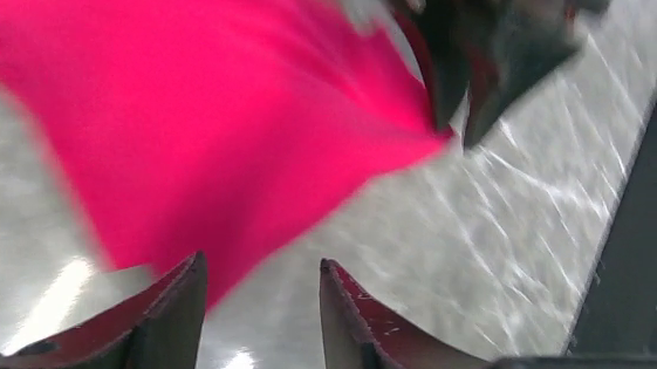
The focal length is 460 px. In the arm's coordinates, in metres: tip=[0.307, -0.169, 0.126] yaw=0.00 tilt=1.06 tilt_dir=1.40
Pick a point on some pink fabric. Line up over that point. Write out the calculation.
Pink fabric: pixel (210, 108)
Spot straight below the gripper: (213, 274)
Error right in the image ≈ -0.007 m
Error up in the image ≈ 0.092 m
Image right, in the arm's axes = (cos(yaw), sin(yaw)) = (cos(0.00), sin(0.00)) = (1.000, 0.000)
Image up, in the arm's axes = (-sin(yaw), cos(yaw)) = (0.000, 1.000)
Move = error right × image right + error up × image up = -0.007 × (1.000, 0.000) + 0.092 × (0.000, 1.000) = (-0.007, 0.092) m
New position = tip + move = (0.307, -0.169) + (-0.007, 0.092) = (0.300, -0.077) m
Distance to move = √((-0.007)² + 0.092²) = 0.092 m
Lined up before moving (within 0.02 m)? 0.092 ≥ 0.02, so no
